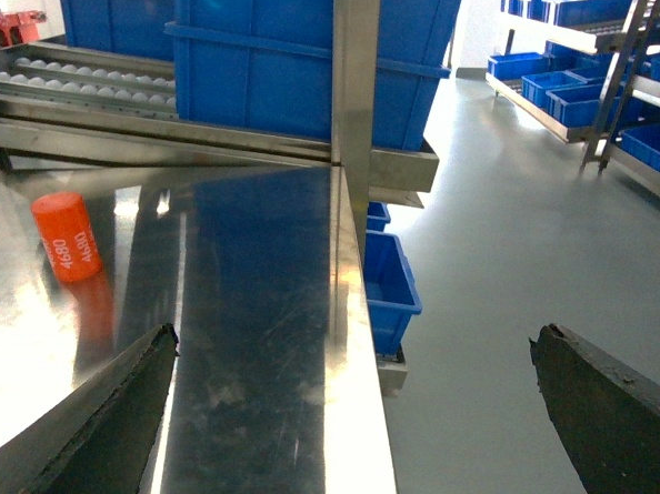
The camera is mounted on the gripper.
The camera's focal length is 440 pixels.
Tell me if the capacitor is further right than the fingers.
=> No.
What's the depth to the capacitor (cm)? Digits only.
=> 44
